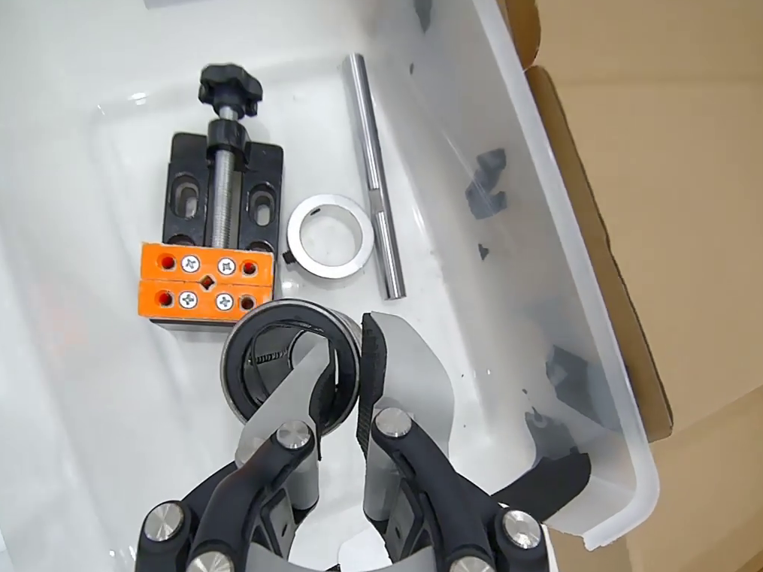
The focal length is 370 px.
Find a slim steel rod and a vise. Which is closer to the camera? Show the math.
Slim steel rod: pixel (370, 172), depth: about 22.1 cm
Vise: pixel (219, 225), depth: about 18.8 cm
Depths: 18.8 < 22.1
Closer to the camera: vise
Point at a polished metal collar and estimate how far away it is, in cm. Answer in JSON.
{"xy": [361, 244], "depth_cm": 21.6}
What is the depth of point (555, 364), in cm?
16.8
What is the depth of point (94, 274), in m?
0.19
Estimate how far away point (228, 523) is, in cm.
6.9
